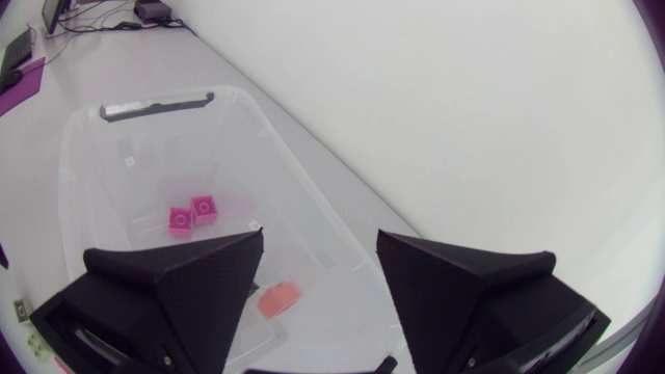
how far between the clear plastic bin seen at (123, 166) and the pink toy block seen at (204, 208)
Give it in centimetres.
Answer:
Around 16.2 centimetres
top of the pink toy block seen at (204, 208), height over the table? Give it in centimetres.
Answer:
Around 2.5 centimetres
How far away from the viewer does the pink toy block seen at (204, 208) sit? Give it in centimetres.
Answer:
Around 28.9 centimetres
